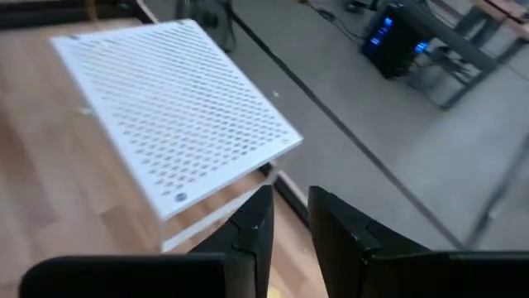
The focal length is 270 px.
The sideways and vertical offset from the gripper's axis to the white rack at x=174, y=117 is 140 mm left and 28 mm down.
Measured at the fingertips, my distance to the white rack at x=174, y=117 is 297 mm.
